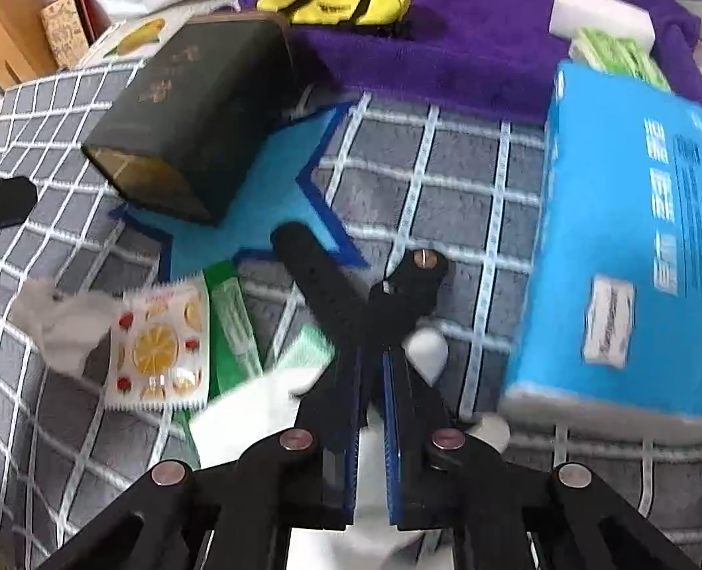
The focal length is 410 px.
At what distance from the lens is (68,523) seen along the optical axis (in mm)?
147

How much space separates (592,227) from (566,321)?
3.5 centimetres

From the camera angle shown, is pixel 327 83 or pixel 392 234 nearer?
pixel 392 234

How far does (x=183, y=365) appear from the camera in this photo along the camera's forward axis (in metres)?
0.171

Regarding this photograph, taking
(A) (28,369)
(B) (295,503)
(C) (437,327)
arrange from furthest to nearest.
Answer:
1. (A) (28,369)
2. (C) (437,327)
3. (B) (295,503)

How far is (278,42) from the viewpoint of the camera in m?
0.201

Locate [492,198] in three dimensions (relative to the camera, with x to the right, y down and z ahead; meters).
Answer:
(0.071, -0.043, 0.193)

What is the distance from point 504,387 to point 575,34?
25.9cm

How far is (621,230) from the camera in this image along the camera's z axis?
11.2cm

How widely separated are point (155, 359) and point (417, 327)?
121mm

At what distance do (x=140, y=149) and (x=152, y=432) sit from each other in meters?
0.132

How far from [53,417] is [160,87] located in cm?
18.7

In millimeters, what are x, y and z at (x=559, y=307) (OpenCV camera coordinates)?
(62, 8, 110)

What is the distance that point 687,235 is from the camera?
105 millimetres

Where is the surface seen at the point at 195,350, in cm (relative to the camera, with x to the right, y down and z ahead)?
(-7.0, 3.0, 17.3)

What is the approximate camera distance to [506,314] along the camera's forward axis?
0.550 ft

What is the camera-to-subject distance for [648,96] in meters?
0.132

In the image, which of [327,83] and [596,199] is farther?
[327,83]

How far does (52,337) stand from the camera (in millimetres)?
170

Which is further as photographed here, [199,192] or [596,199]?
[199,192]

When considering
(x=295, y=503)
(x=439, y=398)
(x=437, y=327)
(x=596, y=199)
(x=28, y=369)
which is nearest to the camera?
(x=295, y=503)

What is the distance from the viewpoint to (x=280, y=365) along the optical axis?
167 millimetres

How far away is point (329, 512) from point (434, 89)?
215mm
